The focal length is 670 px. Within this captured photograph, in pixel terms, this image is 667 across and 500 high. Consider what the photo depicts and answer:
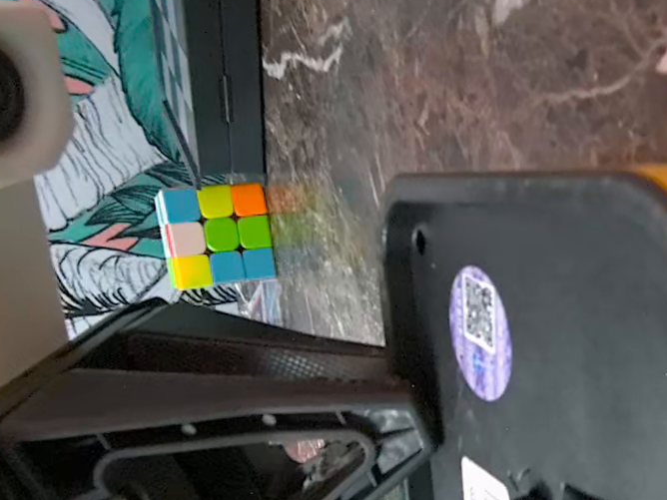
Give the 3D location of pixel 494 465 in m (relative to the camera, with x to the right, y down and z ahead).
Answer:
(0.030, 0.037, 0.119)

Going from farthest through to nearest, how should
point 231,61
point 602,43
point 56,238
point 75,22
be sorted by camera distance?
point 56,238 > point 75,22 > point 231,61 > point 602,43

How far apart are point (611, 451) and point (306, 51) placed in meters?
0.271

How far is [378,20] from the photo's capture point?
244 millimetres

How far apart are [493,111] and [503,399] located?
86 millimetres

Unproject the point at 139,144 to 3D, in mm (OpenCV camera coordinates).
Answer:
(-138, -73, 609)

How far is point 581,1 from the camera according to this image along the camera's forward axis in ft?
0.448

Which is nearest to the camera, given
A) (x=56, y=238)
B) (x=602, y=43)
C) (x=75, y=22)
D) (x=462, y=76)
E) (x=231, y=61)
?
(x=602, y=43)

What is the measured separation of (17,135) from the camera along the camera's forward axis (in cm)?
16.8

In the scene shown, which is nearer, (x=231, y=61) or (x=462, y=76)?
(x=462, y=76)

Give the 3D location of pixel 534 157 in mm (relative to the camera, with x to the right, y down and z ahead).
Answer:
(49, -21, 159)

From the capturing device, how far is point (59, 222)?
616mm

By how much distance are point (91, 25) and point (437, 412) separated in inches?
19.61

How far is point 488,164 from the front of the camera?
0.181m

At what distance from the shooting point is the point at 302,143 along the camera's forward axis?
36.0cm

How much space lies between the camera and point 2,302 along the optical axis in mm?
182

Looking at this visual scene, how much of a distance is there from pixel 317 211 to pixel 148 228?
0.318 m

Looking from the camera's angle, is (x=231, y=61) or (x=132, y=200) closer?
(x=231, y=61)

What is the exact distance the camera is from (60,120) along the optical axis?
17.4 cm

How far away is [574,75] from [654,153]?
0.030 m

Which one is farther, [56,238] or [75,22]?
[56,238]

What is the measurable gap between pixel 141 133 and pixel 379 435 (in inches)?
19.70

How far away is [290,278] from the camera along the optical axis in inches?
16.79
